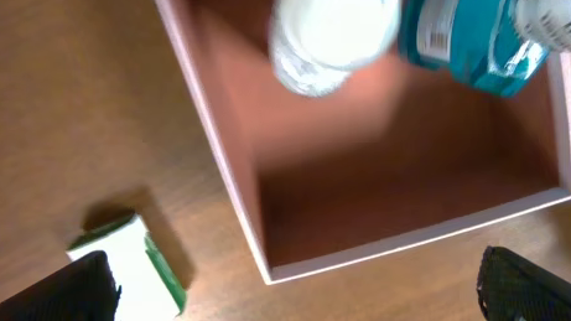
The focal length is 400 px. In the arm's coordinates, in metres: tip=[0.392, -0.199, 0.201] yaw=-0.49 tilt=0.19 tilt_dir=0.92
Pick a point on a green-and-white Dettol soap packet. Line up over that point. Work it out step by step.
Green-and-white Dettol soap packet: at (154, 293)
Spot straight below the gripper: (293, 97)
Offset right in the image ≈ -0.109 m
Offset up in the image ≈ -0.153 m
Image right, in the arm's axes = (cos(yaw), sin(yaw)) = (cos(-0.49), sin(-0.49)) = (0.882, -0.471)
Image up, in the arm's axes = (-sin(yaw), cos(yaw)) = (0.471, 0.882)
Move = offset right × image right + offset up × image up = -0.109 × (0.882, -0.471) + (-0.153) × (0.471, 0.882) = (-0.168, -0.084) m
Target = tip + move = (0.392, -0.199) + (-0.168, -0.084) = (0.224, -0.283) m
Length of the move = √((-0.168)² + (-0.084)²) = 0.188 m
Lined up to begin with (within 0.02 m)? 0.188 ≥ 0.02, so no
